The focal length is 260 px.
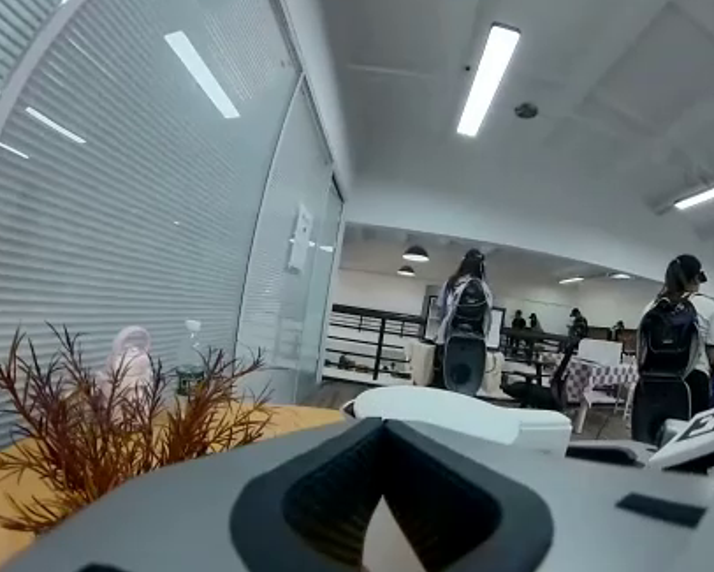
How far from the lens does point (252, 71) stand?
919 millimetres

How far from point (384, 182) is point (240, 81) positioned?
2.738m

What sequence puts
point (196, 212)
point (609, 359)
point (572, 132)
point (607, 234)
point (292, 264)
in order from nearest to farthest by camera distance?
point (196, 212)
point (292, 264)
point (609, 359)
point (572, 132)
point (607, 234)

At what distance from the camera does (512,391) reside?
2.145 m

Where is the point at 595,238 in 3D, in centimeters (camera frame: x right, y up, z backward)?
(360.8, 75.9, -311.4)

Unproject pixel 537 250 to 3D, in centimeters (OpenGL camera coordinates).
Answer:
(248.1, 50.5, -317.6)

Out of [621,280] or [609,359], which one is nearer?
[609,359]

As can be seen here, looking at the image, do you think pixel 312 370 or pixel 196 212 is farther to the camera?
pixel 312 370

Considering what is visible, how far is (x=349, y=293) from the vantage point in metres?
4.990

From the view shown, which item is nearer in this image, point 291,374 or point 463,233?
point 291,374

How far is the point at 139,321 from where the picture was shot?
66.5 cm

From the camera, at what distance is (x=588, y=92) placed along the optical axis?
6.176ft

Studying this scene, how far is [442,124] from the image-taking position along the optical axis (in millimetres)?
3061

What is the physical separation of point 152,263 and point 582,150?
466.7 centimetres

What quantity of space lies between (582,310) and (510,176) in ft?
10.498

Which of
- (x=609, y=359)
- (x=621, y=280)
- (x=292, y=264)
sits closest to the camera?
(x=292, y=264)

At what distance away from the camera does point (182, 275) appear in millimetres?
831

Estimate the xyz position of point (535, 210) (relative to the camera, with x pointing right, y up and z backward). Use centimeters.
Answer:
(252.6, 110.6, -323.1)

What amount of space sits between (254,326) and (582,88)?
3805 mm

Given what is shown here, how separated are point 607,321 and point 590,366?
3446mm

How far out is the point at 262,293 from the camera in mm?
1480

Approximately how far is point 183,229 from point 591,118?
13.425 ft

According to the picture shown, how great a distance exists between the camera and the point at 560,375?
6.232 ft
